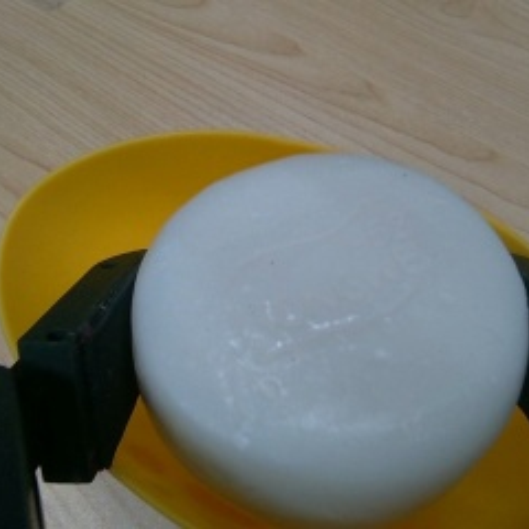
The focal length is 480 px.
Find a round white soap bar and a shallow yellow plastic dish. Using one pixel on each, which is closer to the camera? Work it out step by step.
Round white soap bar: at (331, 305), depth ~ 7.0 cm
Shallow yellow plastic dish: at (93, 212), depth ~ 10.9 cm
Comparison: 7.0 < 10.9
Closer: round white soap bar
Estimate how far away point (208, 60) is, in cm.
18.8
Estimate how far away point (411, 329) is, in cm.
6.9
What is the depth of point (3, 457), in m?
0.05
